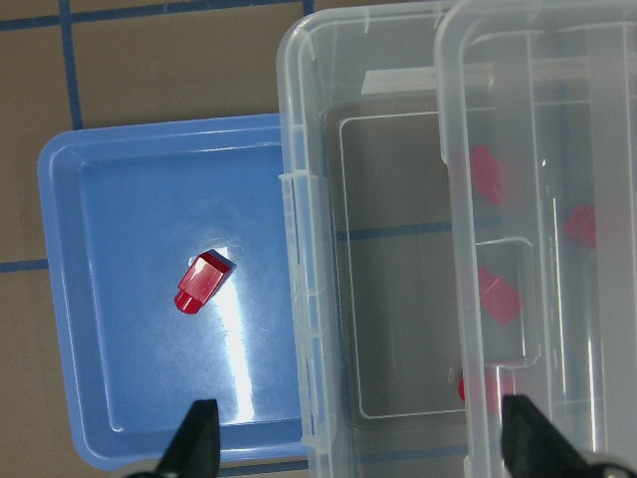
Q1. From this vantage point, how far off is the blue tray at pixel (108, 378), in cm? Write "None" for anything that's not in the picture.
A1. Depth: 47.6 centimeters.

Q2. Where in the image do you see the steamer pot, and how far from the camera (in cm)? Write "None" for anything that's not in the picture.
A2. None

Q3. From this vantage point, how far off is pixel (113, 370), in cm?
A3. Roughly 47.6 centimeters.

